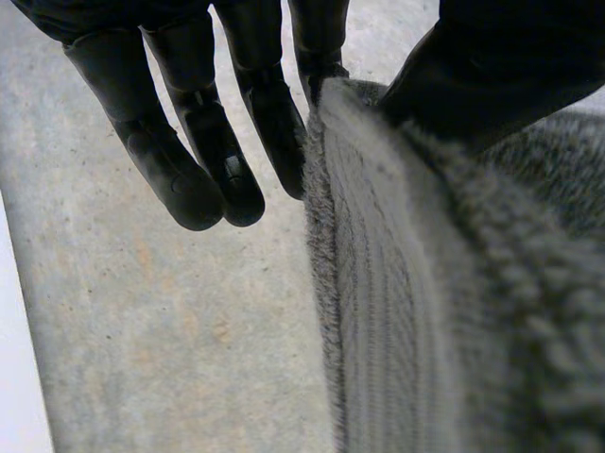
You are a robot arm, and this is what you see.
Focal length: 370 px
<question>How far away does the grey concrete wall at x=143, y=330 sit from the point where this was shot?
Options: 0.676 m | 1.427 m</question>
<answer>0.676 m</answer>
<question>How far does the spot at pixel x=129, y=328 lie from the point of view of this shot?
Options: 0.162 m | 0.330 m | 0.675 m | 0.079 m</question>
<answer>0.675 m</answer>
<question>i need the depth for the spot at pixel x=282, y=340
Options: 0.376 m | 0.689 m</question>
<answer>0.689 m</answer>
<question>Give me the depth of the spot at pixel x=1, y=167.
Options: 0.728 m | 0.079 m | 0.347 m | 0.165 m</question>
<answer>0.728 m</answer>
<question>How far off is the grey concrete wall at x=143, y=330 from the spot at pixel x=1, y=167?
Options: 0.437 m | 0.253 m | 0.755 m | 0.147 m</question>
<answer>0.437 m</answer>
